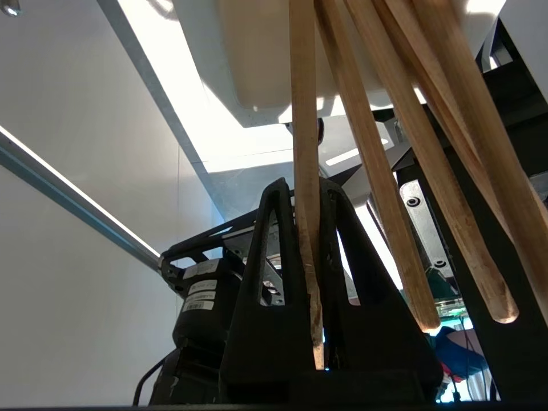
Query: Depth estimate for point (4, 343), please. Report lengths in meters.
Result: 0.321 meters
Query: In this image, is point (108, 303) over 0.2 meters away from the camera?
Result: yes
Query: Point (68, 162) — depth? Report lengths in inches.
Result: 18.6 inches
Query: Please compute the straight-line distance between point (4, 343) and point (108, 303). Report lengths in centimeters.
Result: 17.6 centimeters
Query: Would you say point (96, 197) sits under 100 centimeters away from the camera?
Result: yes
